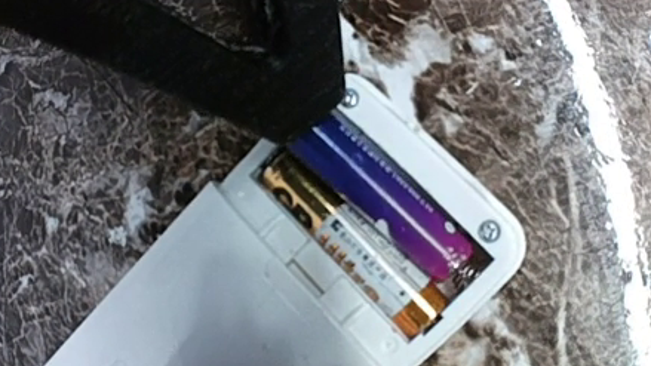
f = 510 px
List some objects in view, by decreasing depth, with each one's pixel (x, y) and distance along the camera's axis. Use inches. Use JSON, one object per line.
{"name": "purple battery", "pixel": [334, 150], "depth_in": 3.7}
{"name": "gold and white battery", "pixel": [396, 286], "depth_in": 3.4}

